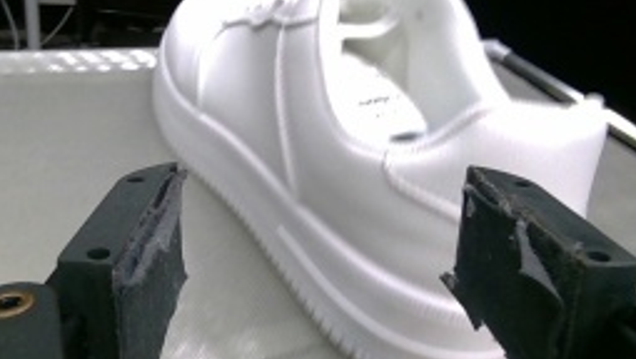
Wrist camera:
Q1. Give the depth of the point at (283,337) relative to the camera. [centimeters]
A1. 19.2

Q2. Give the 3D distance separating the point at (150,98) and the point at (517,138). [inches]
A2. 8.6

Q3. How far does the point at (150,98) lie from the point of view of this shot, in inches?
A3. 12.1

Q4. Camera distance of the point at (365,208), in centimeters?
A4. 16.9

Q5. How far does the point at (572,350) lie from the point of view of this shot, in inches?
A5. 3.0

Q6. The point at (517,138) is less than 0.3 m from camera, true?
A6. Yes

